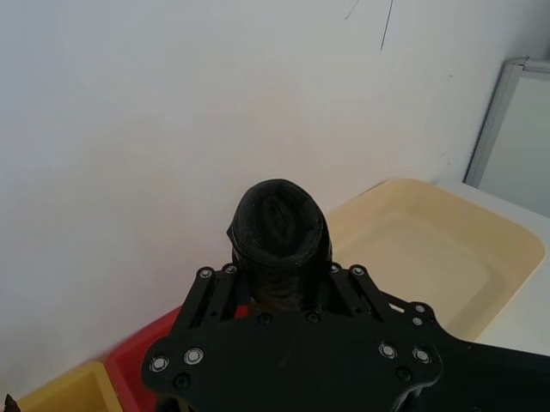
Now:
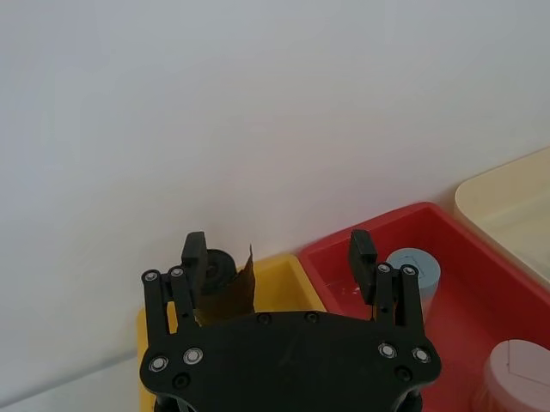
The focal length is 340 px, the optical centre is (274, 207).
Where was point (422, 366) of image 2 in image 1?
on the gripper
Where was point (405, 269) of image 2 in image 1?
on the gripper
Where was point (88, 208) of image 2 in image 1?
out of view
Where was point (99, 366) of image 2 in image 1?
out of view
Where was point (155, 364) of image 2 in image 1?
on the gripper
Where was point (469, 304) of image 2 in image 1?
hidden
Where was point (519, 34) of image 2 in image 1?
[307, 128]
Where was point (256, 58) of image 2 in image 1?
[15, 180]
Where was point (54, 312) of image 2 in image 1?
out of view
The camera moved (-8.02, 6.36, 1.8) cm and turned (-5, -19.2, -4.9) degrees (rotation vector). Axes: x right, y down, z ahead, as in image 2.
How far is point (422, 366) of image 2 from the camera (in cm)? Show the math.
Same point in image 1: it moves with the camera, so can't triangulate
Depth by eye ≈ 10.3 cm
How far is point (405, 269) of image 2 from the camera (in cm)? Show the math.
Same point in image 1: it moves with the camera, so can't triangulate
Depth by eye ≈ 15.2 cm
